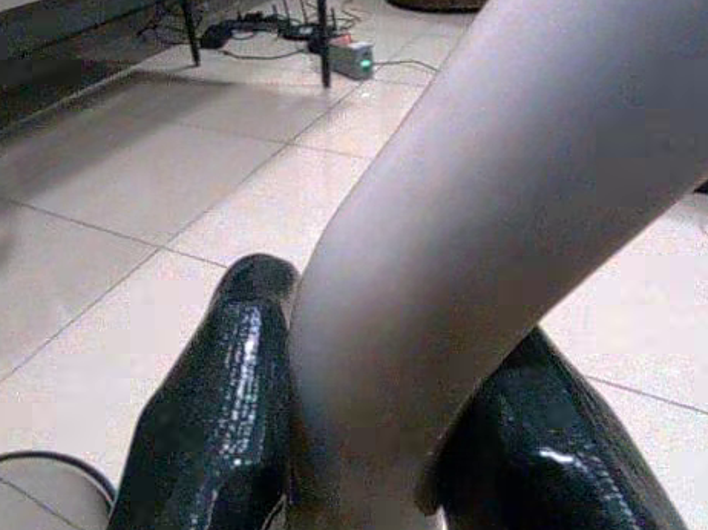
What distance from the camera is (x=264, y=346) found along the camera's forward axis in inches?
2.51

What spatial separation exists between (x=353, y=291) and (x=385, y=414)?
0.013m

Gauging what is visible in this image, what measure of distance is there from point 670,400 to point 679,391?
2.3 centimetres

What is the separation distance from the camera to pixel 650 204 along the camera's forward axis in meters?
0.067

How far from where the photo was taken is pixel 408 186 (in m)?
0.061

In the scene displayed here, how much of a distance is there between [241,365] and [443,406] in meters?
0.021

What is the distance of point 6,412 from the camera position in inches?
35.62

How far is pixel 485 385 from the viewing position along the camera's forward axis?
0.211 feet

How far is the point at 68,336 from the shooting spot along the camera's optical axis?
1029 millimetres

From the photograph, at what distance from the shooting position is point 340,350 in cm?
6.4

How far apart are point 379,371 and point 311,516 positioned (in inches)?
0.95

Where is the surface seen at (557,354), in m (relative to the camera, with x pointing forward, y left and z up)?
(0.067, -0.021, -0.009)

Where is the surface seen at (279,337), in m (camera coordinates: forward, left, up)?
(0.067, 0.008, -0.008)

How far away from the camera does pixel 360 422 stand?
0.066 meters

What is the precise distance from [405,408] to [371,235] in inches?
0.71

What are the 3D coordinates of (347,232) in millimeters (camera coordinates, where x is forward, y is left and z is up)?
(65, 1, 3)

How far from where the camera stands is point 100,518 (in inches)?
23.08
